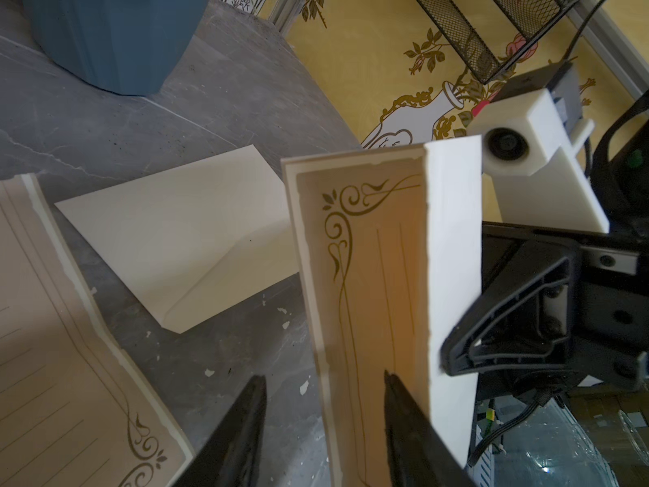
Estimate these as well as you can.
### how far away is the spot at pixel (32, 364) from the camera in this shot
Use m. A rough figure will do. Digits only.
0.15

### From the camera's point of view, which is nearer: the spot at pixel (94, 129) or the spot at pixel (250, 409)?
spot at pixel (250, 409)

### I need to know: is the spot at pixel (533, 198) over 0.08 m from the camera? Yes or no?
yes

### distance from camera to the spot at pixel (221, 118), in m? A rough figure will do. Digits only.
0.35

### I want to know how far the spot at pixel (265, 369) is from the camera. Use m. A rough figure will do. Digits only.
0.23

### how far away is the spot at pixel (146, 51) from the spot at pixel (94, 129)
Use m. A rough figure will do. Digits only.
0.08

